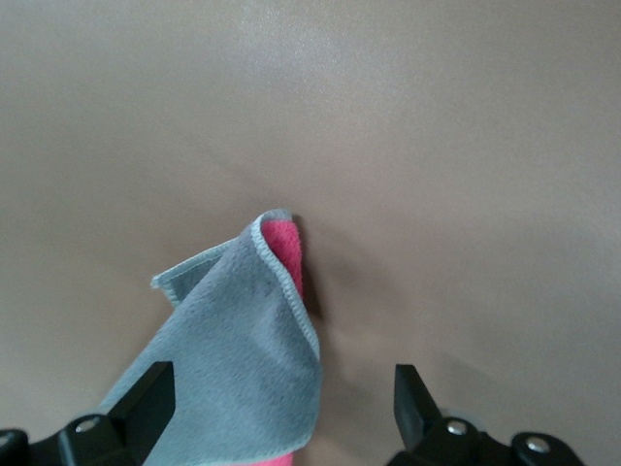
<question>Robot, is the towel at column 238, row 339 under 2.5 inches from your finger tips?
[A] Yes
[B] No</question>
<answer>A</answer>
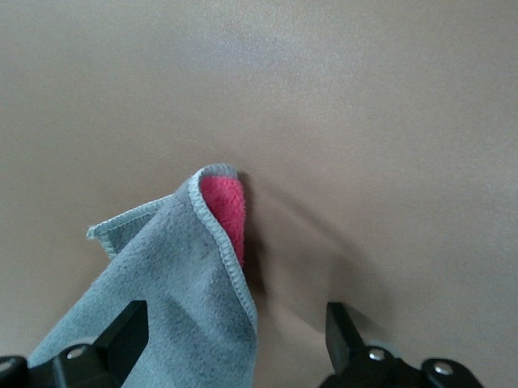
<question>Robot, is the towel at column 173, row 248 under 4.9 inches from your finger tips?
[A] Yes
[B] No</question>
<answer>A</answer>
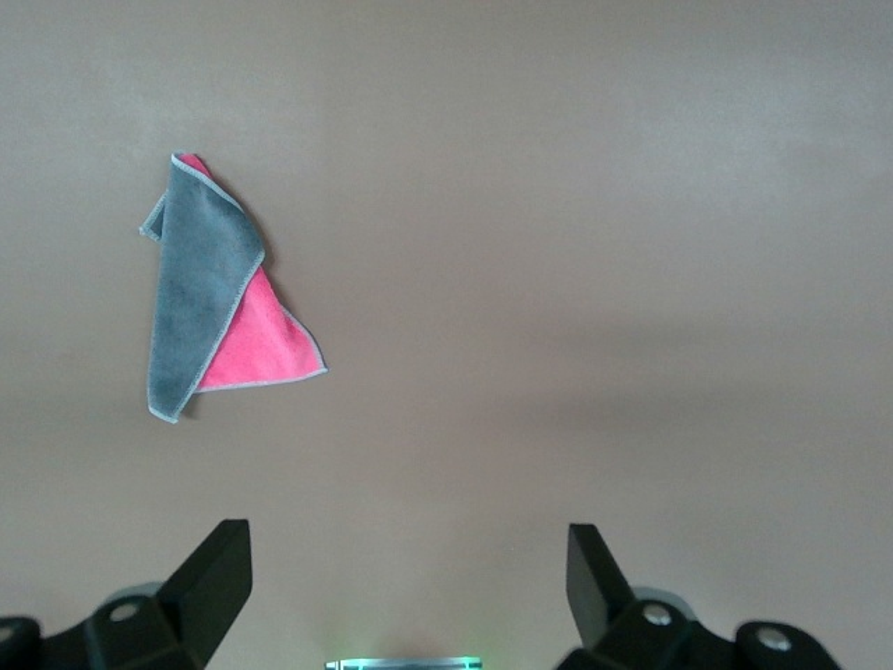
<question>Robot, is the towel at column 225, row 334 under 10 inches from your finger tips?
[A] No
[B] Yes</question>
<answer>A</answer>
